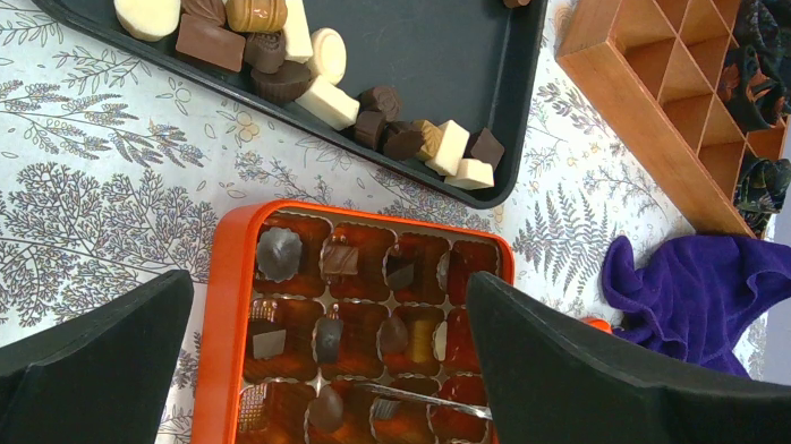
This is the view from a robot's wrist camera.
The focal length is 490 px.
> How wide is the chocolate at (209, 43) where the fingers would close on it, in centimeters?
around 2.0 cm
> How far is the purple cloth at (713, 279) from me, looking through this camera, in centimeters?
around 51.3 cm
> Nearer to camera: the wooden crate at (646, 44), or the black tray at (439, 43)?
the black tray
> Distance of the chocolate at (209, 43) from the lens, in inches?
around 10.3 in
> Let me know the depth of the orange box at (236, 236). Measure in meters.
around 0.243 m
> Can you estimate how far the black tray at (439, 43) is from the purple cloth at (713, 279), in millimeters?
around 405 mm
